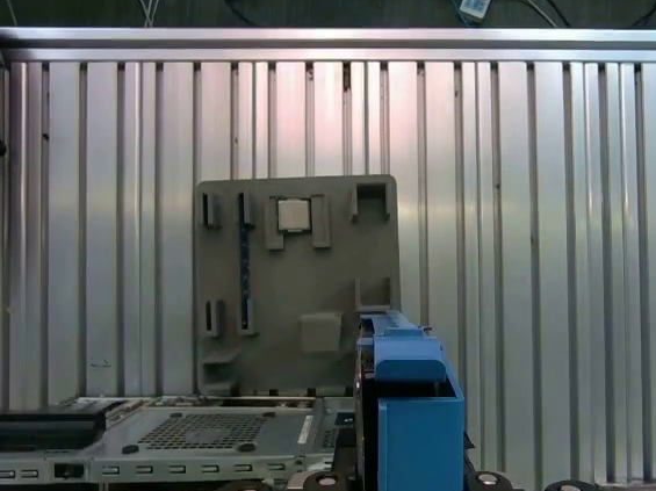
Could a hand that only just wraps around the small chip near column 293, row 215 manage to wrap around the grey fixture plate near column 296, row 280? Return JSON.
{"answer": "no"}

Does the small chip near column 293, row 215 need a bigger clear spot on the shelf than the grey fixture plate near column 296, row 280 before the robot sets it down? Return JSON.
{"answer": "no"}

